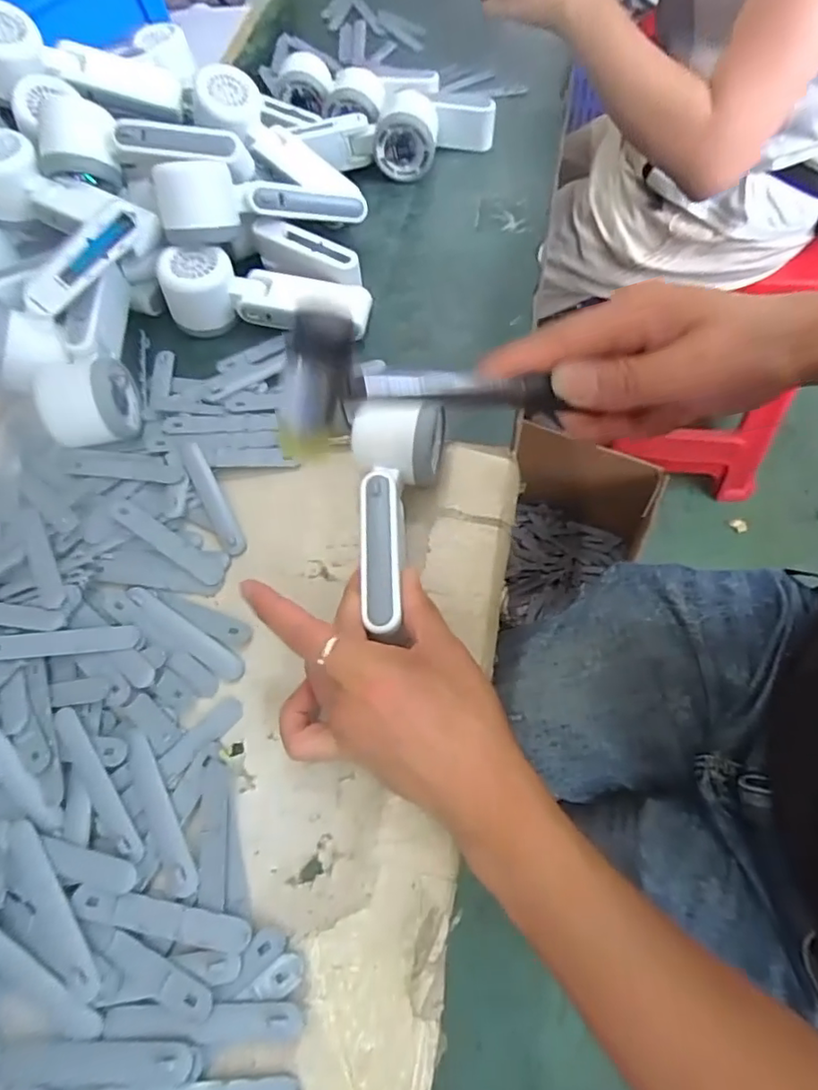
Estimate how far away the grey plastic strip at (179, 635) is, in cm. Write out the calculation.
Edges: (127, 593), (241, 676)
Physical size ≈ 8.9 cm
Size in the image = √((241 - 127)² + (676 - 593)²) = 141 px
Focal length ≈ 580 px
Depth = focal length × physical size / size in the image = 580 × 8.9 / 141 = 36.6 cm
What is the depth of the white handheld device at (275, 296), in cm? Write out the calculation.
Edges: (161, 292), (370, 293)
Physical size ≈ 17.3 cm
Size in the image = √((370 - 161)² + (293 - 292)²) = 209 px
Depth = focal length × physical size / size in the image = 580 × 17.3 / 209 = 48.0 cm
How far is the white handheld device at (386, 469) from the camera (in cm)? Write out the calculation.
Edges: (397, 402), (397, 644)
Physical size ≈ 15.7 cm
Size in the image = 644 - 402 = 242 px
Depth = focal length × physical size / size in the image = 580 × 15.7 / 242 = 37.6 cm
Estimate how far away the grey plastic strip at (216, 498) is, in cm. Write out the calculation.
Edges: (185, 440), (238, 556)
Physical size ≈ 9.1 cm
Size in the image = √((238 - 185)² + (556 - 440)²) = 128 px
Depth = focal length × physical size / size in the image = 580 × 9.1 / 128 = 41.2 cm
